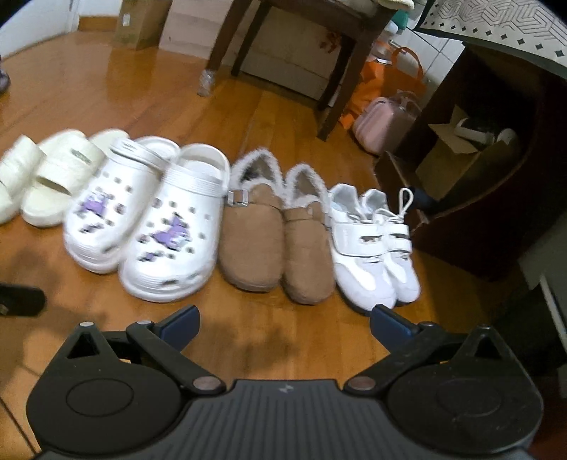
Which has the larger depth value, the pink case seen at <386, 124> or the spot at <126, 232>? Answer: The pink case seen at <386, 124> is deeper.
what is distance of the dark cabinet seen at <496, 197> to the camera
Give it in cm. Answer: Roughly 51.0cm.
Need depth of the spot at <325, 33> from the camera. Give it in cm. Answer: That's 79.6cm.
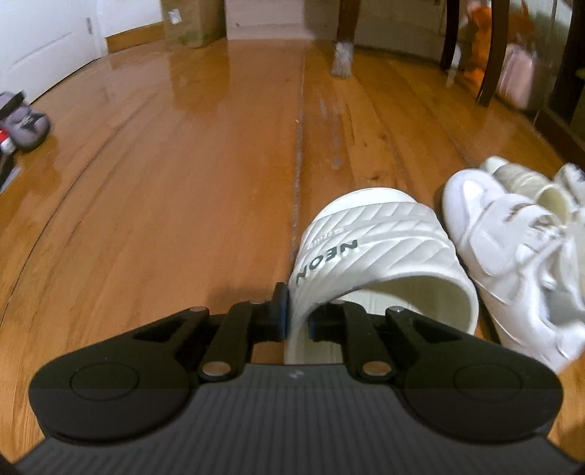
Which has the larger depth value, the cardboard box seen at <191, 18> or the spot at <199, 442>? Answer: The cardboard box seen at <191, 18> is deeper.
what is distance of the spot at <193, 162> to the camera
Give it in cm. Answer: Roughly 34.5cm.
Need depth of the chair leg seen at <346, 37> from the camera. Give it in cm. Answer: That's 49.4cm.
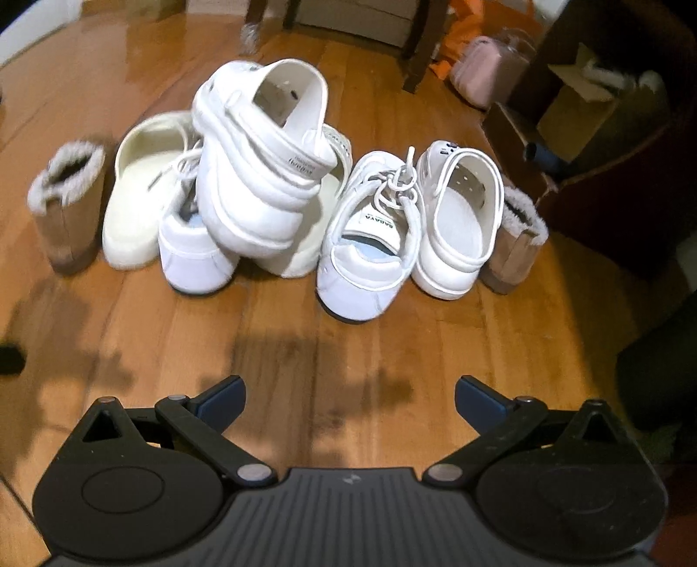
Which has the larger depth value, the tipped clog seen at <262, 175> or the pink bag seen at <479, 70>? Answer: The pink bag is deeper.
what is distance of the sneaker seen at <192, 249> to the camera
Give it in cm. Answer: Roughly 23.4cm.
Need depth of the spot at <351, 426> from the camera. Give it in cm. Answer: That's 26.9cm.
